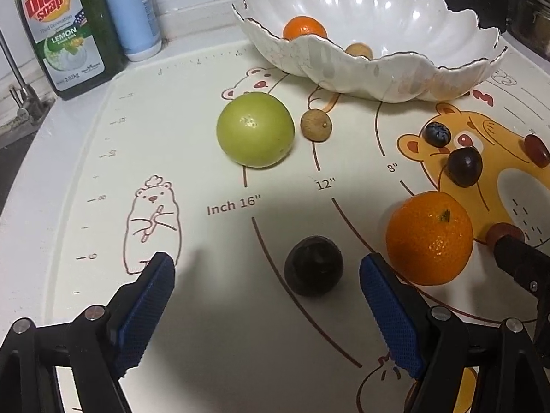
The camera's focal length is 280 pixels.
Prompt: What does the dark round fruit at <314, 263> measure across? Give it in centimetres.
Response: 2.7 centimetres

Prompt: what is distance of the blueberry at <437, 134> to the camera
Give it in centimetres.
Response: 18.1 centimetres

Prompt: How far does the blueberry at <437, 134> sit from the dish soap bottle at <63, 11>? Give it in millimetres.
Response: 406 millimetres

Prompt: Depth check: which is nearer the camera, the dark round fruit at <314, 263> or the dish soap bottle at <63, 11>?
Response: the dark round fruit

